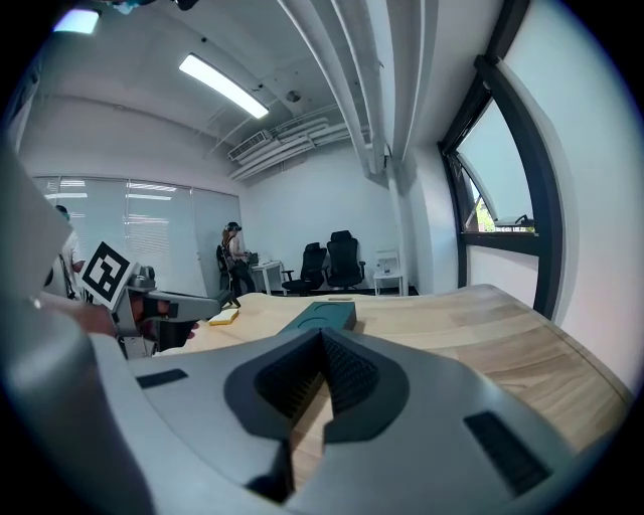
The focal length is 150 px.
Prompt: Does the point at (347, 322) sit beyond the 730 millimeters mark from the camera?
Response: no

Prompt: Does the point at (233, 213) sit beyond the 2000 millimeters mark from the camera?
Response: yes

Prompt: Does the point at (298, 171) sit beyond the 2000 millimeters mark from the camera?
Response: yes

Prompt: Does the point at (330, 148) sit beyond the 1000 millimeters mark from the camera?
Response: yes

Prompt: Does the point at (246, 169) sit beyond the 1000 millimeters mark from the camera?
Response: yes

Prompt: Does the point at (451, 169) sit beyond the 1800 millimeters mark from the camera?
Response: no

